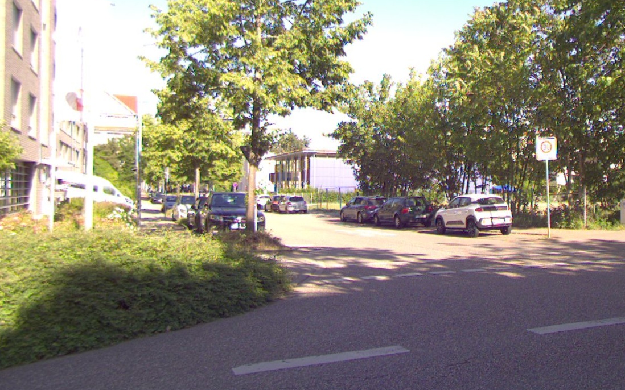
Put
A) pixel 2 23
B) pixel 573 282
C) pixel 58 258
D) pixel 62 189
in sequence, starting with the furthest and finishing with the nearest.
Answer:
pixel 62 189
pixel 2 23
pixel 573 282
pixel 58 258

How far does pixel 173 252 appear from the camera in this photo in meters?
7.68

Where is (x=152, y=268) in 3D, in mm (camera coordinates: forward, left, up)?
(7121, 1884, -847)

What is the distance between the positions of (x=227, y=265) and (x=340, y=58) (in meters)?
9.23

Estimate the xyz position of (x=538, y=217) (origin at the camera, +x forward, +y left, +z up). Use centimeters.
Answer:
(2228, -934, -92)

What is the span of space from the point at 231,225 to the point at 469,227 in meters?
8.33

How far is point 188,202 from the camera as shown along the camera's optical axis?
107 ft

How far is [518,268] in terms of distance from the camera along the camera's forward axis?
10.3 meters

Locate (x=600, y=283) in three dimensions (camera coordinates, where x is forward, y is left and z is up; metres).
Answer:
(8.24, -4.47, -1.34)

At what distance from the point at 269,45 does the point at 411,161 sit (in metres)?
17.3

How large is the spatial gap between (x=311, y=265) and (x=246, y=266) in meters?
3.16

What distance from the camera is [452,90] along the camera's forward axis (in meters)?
19.9

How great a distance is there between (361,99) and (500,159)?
1625 cm

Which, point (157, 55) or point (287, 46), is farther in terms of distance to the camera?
point (157, 55)

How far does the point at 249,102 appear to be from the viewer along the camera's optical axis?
617 inches

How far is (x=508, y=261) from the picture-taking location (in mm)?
11337

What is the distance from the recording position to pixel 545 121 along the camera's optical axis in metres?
20.0

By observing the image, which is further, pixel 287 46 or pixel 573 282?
pixel 287 46

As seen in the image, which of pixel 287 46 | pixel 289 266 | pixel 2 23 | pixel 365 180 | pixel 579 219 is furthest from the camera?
pixel 365 180

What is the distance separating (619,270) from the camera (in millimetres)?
9546

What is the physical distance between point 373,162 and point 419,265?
90.5 ft

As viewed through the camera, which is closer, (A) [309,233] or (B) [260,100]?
(B) [260,100]

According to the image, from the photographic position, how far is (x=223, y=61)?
52.7 ft
